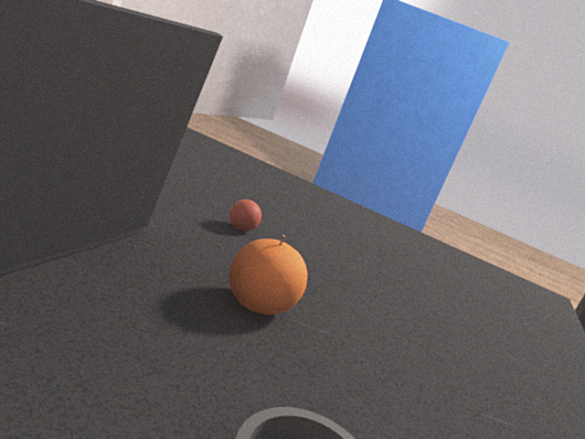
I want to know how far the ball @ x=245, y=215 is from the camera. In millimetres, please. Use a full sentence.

In this image, the depth of the ball @ x=245, y=215 is roughly 657 millimeters.

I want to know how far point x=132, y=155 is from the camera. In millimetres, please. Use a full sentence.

In this image, the depth of point x=132, y=155 is roughly 490 millimeters.

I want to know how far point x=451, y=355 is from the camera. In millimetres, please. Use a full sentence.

In this image, the depth of point x=451, y=355 is roughly 565 millimeters.

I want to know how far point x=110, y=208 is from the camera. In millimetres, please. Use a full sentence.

In this image, the depth of point x=110, y=208 is roughly 506 millimeters.

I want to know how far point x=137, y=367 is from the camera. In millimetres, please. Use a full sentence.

In this image, the depth of point x=137, y=367 is roughly 388 millimeters.

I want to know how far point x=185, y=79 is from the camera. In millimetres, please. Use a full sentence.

In this image, the depth of point x=185, y=79 is roughly 492 millimeters.

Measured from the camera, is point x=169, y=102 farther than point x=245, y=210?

No.

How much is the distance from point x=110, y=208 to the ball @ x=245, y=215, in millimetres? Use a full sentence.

Between point x=110, y=208 and the ball @ x=245, y=215, the distance is 188 millimeters.

